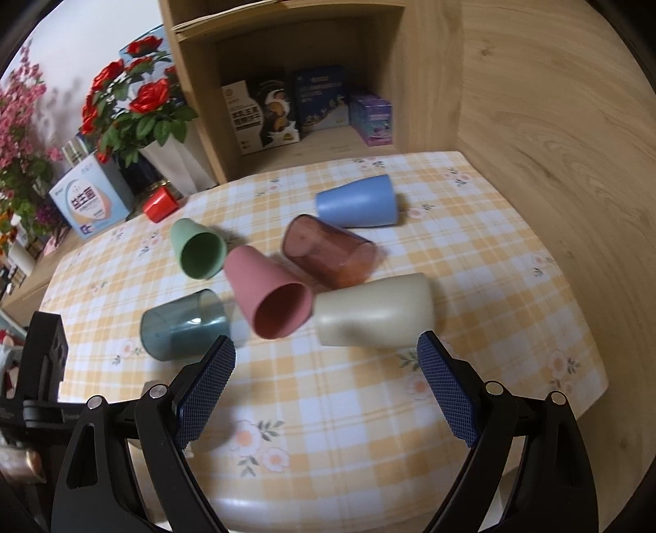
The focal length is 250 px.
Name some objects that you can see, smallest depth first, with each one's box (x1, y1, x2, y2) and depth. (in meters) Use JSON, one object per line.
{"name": "beige cup", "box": [314, 273, 435, 348], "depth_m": 0.200}
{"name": "transparent teal cup", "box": [140, 289, 230, 361], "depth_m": 0.220}
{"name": "transparent brown cup", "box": [282, 214, 378, 289], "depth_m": 0.251}
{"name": "pink cup", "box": [224, 246, 313, 339], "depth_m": 0.286}
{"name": "blue cup", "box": [315, 175, 398, 228], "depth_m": 0.310}
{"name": "green cup", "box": [170, 218, 227, 279], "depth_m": 0.351}
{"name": "red small box", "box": [143, 186, 180, 223], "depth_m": 0.434}
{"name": "white flower vase", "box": [140, 122, 217, 197], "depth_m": 0.456}
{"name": "purple box", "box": [350, 93, 392, 146], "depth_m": 0.509}

